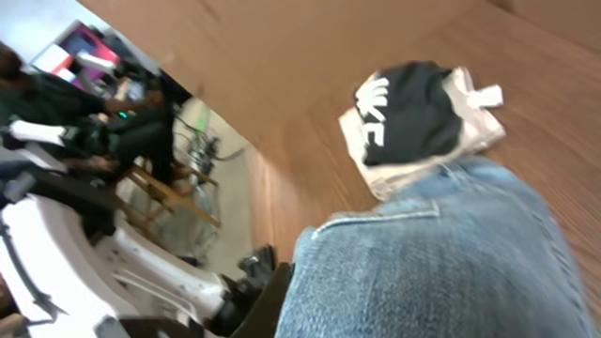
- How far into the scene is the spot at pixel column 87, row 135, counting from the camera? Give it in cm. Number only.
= 168.4
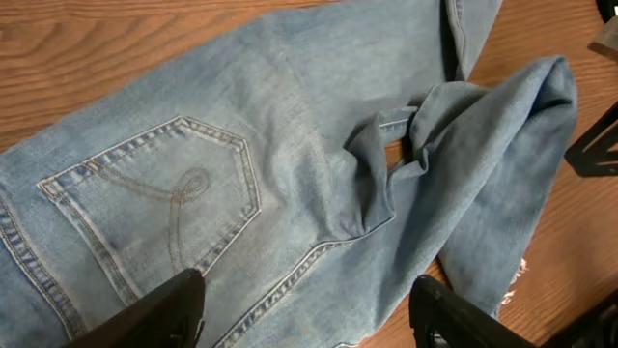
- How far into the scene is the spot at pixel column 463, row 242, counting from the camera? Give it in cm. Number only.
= 35.5
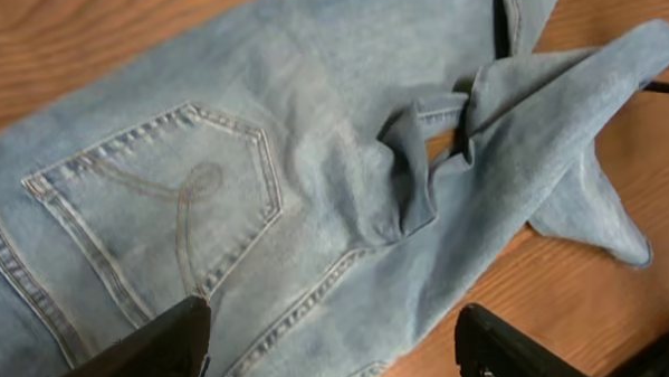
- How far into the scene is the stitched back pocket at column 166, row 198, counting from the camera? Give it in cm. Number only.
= 27.0
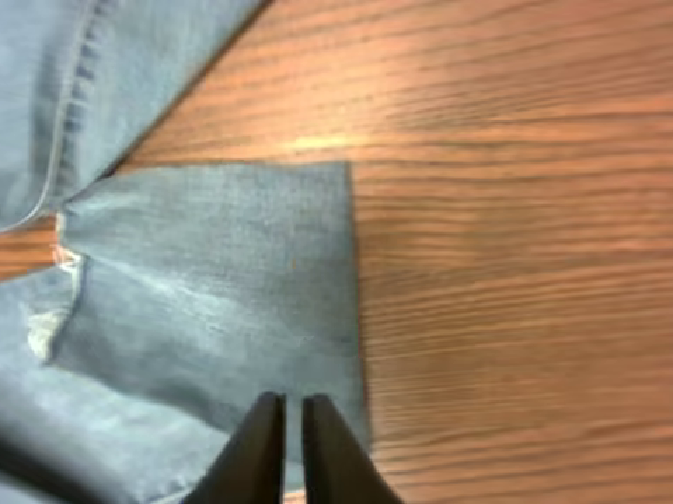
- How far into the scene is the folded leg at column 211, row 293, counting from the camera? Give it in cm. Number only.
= 24.7
